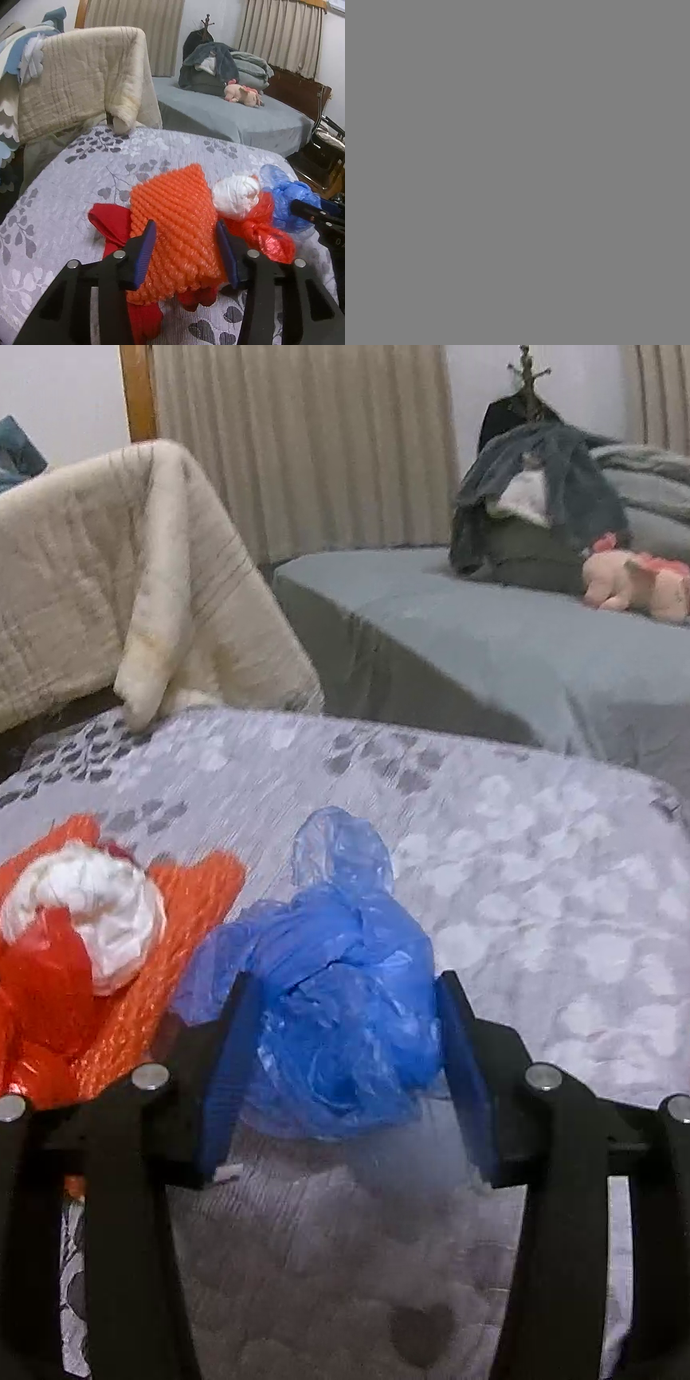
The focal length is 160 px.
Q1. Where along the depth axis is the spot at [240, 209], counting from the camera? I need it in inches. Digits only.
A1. 5.3

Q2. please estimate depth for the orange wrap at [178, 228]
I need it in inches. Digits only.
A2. 5.0

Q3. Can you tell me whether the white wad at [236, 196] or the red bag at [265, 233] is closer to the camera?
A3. red bag

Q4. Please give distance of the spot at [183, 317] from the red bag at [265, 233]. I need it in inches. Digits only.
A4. 4.6

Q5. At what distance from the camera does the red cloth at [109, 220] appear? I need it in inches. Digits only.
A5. 6.1

